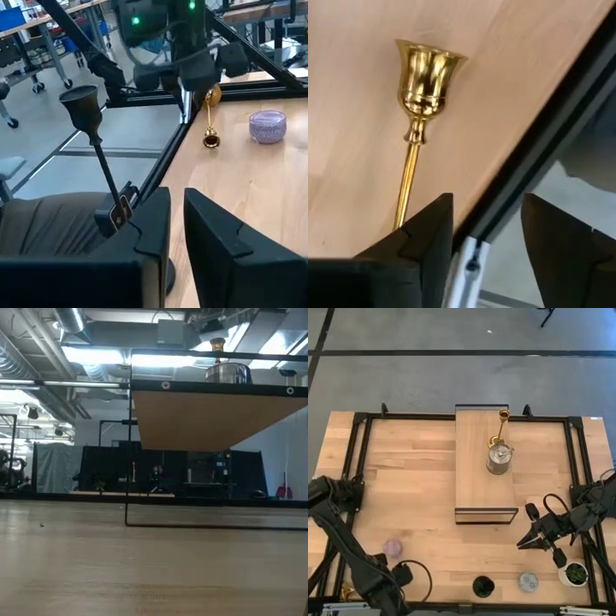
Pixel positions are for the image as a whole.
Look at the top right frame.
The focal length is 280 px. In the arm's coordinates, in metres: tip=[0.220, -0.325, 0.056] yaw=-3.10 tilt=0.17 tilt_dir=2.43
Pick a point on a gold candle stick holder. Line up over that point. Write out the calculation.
Gold candle stick holder: pixel (416, 128)
Going straight down, the gripper lands at: (464, 139)
Gap right in the image ≈ -0.028 m
Gap up in the image ≈ 0.014 m
Image right, in the arm's axes = (cos(yaw), sin(yaw)) = (cos(-3.10), sin(-3.10)) = (-0.999, -0.042)
Image up, in the arm's axes = (-sin(yaw), cos(yaw)) = (0.042, -0.999)
Move = gap right × image right + gap up × image up = -0.028 × (-0.999, -0.042) + 0.014 × (0.042, -0.999) = (0.029, -0.013) m
New position = tip + move = (0.220, -0.325) + (0.029, -0.013) = (0.249, -0.338) m
Distance to move = √(0.029² + (-0.013)²) = 0.032 m
Lined up already (within 0.02 m)? 0.032 ≥ 0.02, so no
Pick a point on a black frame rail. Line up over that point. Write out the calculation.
Black frame rail: pixel (560, 111)
Going straight down, the gripper lands at: (464, 139)
Gap right in the image ≈ 0.057 m
Gap up in the image ≈ 0.017 m
Image right, in the arm's axes = (cos(yaw), sin(yaw)) = (cos(-3.10), sin(-3.10)) = (-0.999, -0.042)
Image up, in the arm's axes = (-sin(yaw), cos(yaw)) = (0.042, -0.999)
Move = gap right × image right + gap up × image up = 0.057 × (-0.999, -0.042) + 0.017 × (0.042, -0.999) = (-0.056, -0.019) m
New position = tip + move = (0.220, -0.325) + (-0.056, -0.019) = (0.164, -0.344) m
Distance to move = √((-0.056)² + (-0.019)²) = 0.059 m
Lined up already (within 0.02 m)? 0.059 ≥ 0.02, so no
